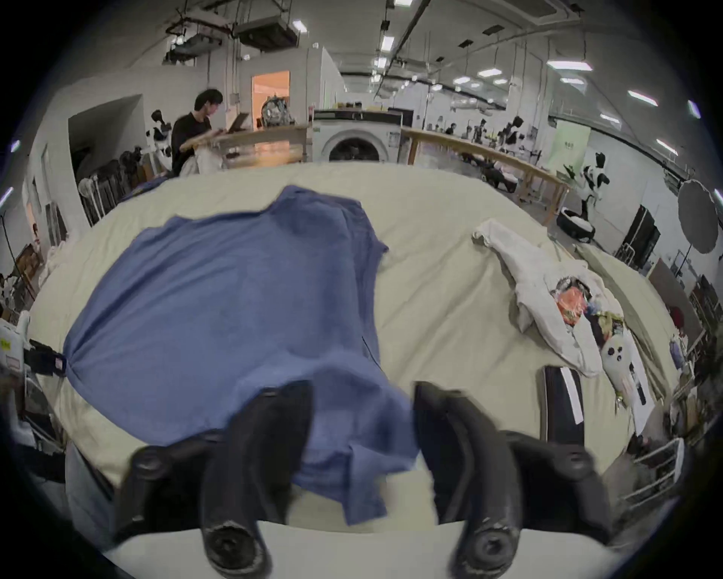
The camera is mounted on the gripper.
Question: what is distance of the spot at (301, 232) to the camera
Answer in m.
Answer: 0.360

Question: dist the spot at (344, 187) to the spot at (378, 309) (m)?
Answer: 0.441

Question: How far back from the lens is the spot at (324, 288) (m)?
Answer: 0.268

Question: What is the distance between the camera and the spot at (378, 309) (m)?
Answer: 0.263

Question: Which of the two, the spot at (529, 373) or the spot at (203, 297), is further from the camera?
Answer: spot at (203, 297)

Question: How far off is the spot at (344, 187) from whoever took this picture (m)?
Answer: 0.564

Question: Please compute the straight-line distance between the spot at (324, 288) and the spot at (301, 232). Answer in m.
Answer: 0.147

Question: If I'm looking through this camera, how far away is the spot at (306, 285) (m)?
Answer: 0.274

